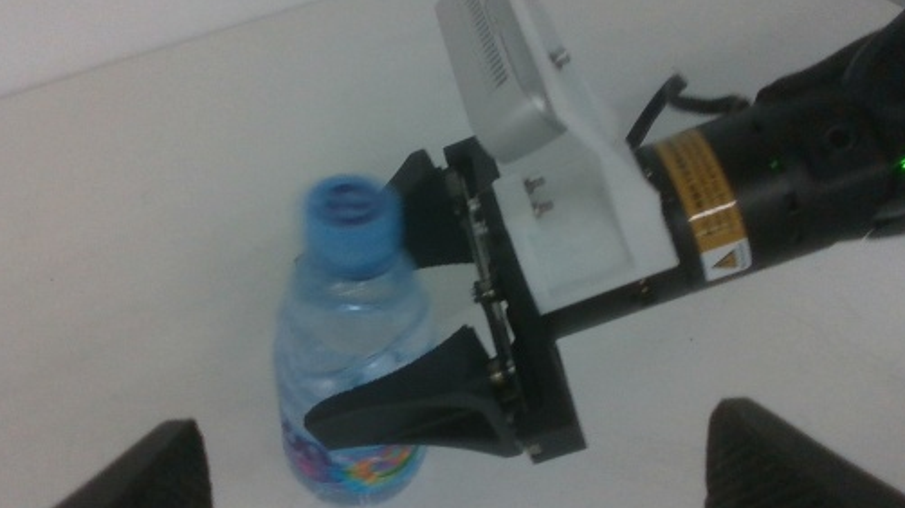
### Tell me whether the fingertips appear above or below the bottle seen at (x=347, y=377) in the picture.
below

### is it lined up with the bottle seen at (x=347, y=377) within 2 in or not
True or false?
false

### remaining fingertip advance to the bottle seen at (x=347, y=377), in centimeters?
15.0 cm

